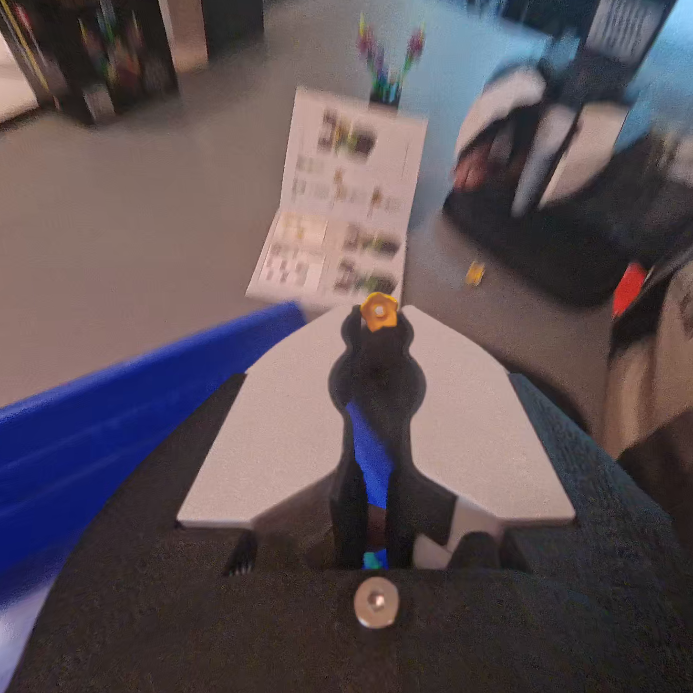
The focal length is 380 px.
* **nearer the camera, the spot at (692, 364) or the spot at (134, 189):** The spot at (692, 364).
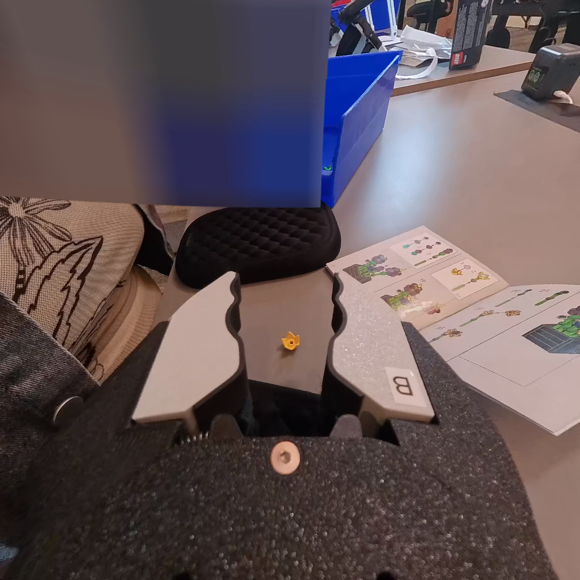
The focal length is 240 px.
* **nearer the camera, the spot at (346, 42) or the spot at (309, 380):** The spot at (309, 380).
